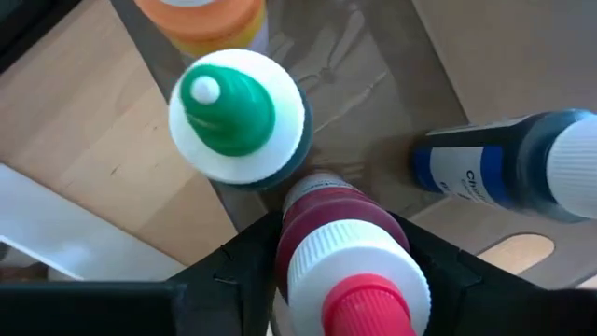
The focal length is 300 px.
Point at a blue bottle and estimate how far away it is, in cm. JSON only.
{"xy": [503, 173], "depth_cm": 9.5}
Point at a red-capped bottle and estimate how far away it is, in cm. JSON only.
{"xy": [347, 261], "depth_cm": 5.7}
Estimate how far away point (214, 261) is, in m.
0.07
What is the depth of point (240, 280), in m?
0.06
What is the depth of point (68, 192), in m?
0.15
